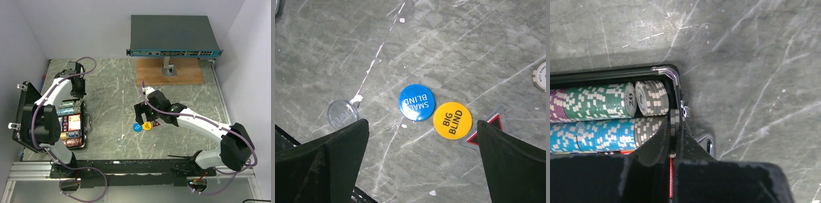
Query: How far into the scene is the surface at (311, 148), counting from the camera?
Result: Its depth is about 9.2cm.
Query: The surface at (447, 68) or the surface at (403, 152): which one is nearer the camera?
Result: The closer one is the surface at (447, 68).
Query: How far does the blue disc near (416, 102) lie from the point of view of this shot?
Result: 24.5cm or so.
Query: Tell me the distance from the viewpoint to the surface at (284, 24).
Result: Estimated at 29.9cm.
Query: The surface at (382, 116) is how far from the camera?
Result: 27.1cm or so.
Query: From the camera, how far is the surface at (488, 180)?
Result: Looks like 11.5cm.
